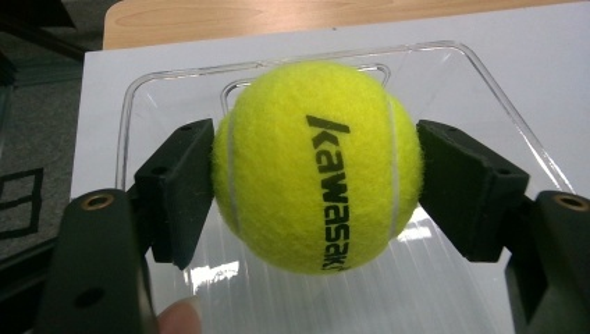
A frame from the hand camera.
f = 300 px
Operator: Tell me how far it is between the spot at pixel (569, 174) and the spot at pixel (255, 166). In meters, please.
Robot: 0.236 meters
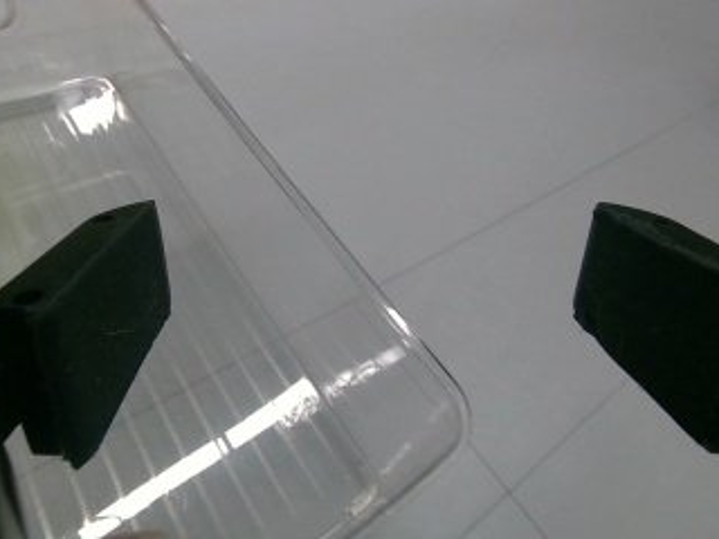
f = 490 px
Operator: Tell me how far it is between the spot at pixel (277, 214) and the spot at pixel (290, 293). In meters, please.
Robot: 0.043 meters
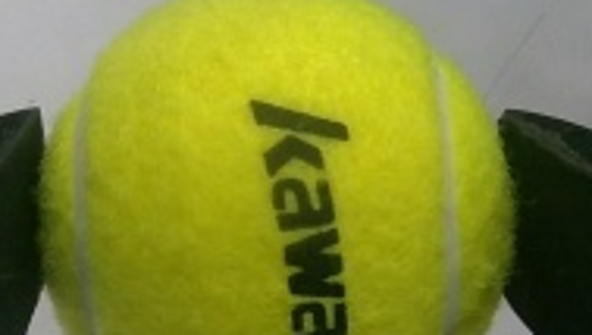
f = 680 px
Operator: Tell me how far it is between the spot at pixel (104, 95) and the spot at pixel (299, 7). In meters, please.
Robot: 0.022 meters
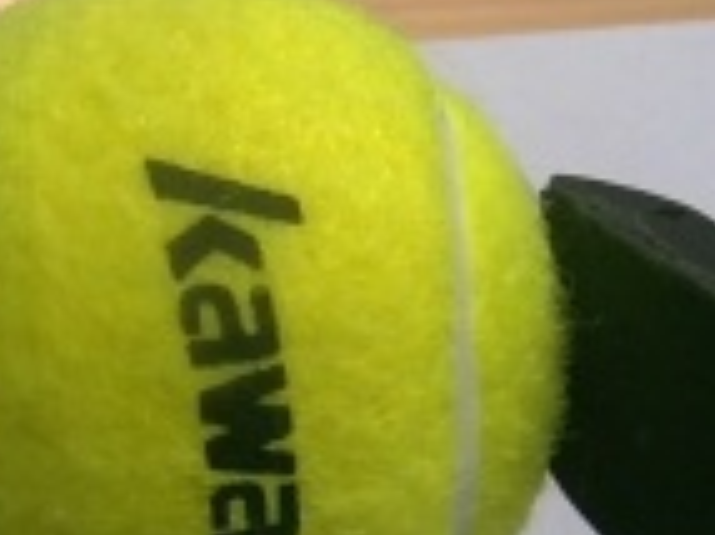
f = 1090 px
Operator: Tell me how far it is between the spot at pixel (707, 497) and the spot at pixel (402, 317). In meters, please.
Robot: 0.033 meters
